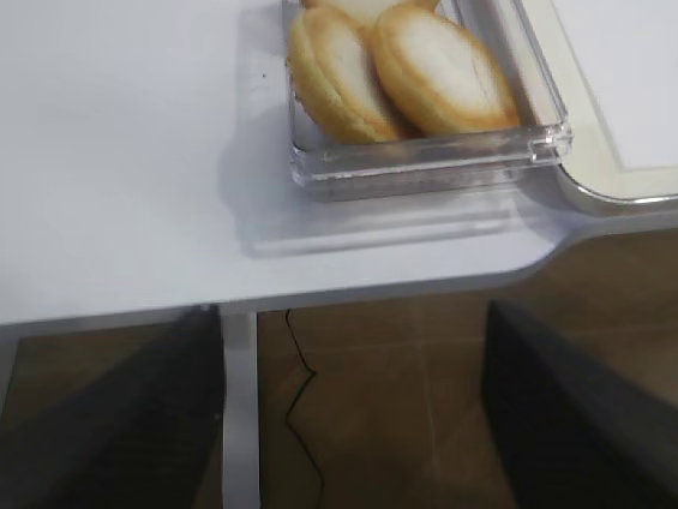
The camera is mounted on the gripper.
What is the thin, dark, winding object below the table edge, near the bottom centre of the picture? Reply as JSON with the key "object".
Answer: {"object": "cable"}
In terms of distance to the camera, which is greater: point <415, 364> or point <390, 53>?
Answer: The farther one is point <415, 364>.
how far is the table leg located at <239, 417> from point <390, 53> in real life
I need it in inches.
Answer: About 33.6 inches apart.
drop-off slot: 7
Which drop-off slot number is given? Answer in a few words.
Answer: Slot 7
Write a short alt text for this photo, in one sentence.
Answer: Golden-brown baked goods sit in a clear plastic container on a white table, seen from above.
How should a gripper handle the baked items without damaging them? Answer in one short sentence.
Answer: Grip them gently, since they look soft and could be crushed or torn.
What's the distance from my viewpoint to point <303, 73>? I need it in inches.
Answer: Maybe 10.6 inches.
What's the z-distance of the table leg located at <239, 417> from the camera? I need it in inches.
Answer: 40.3 inches or so.
